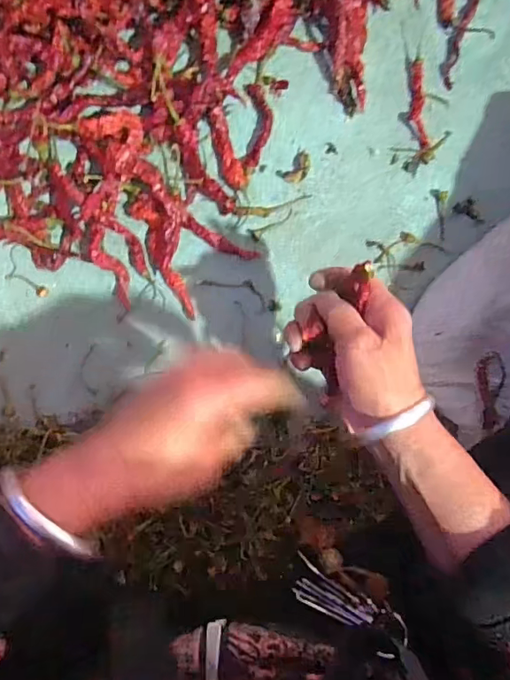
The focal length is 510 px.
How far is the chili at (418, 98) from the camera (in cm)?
47.0
